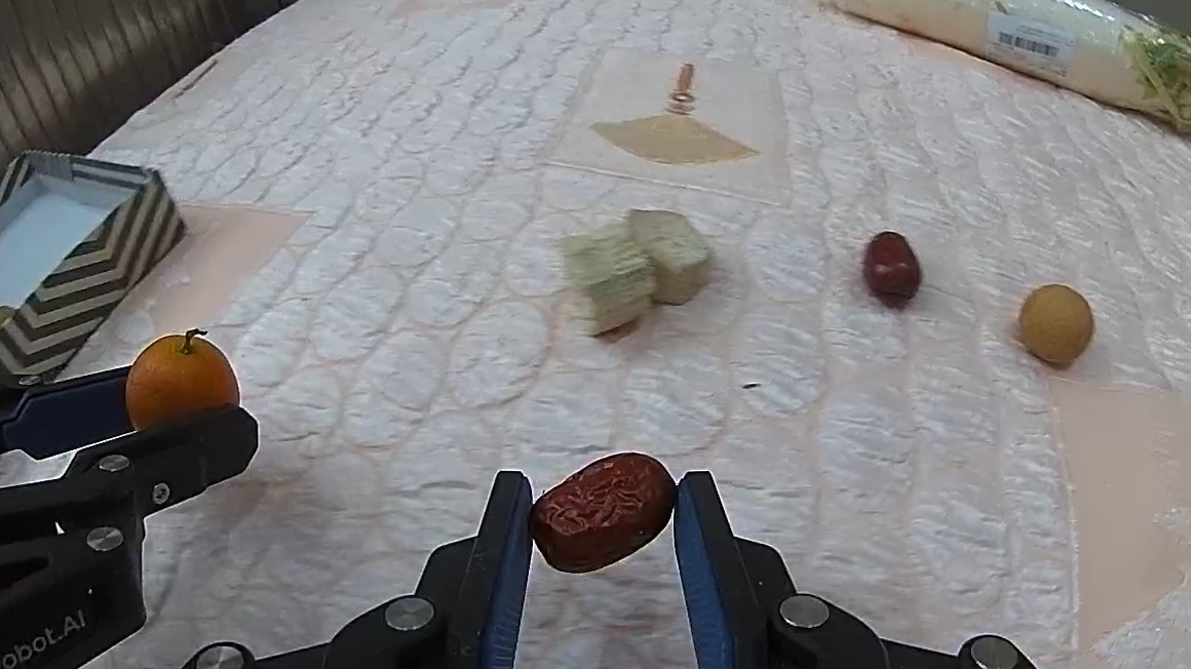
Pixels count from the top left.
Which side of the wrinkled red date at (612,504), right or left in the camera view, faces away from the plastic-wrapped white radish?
Left.

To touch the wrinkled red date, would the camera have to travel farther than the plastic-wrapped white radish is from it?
No.

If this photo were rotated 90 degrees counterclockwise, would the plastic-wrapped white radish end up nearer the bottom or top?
Top.

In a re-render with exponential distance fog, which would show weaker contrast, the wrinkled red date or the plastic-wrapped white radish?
The plastic-wrapped white radish.

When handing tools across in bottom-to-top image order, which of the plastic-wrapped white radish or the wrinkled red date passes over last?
The plastic-wrapped white radish.

